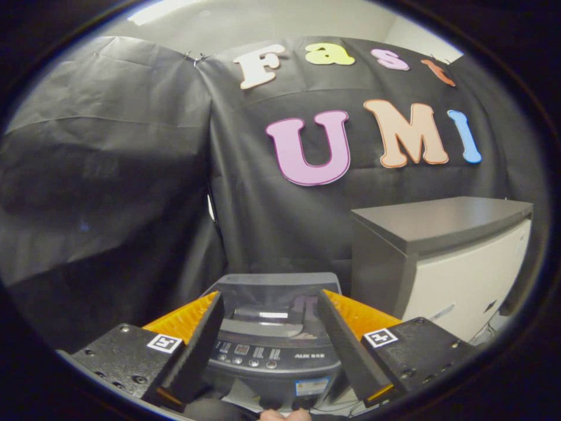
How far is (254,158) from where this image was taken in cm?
59.2

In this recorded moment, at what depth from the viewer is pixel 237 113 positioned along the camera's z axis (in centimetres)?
57.9

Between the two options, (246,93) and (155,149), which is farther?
(246,93)

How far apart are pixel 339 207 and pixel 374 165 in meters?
0.181

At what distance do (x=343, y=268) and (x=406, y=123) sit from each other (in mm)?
573

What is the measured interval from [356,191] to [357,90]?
38.2cm

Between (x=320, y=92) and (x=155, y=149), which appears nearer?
(x=155, y=149)

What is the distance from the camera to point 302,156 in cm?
54.6

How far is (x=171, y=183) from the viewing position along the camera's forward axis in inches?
17.88

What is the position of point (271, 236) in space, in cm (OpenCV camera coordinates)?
(-2.9, 9.8, 62.2)

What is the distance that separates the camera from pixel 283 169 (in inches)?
22.46

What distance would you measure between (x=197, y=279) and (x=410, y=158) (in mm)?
781

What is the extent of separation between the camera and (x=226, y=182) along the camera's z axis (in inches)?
24.33

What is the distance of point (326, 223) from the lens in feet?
1.867

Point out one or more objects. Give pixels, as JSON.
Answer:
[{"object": "small grey top-loading washing machine", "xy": [274, 345]}, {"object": "white cabinet", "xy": [454, 263]}]

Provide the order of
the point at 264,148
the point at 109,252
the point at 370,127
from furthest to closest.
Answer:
the point at 264,148 > the point at 370,127 > the point at 109,252

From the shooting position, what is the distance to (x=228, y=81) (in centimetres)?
54.0

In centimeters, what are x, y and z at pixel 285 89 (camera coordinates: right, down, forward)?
(2.1, -45.2, 50.4)
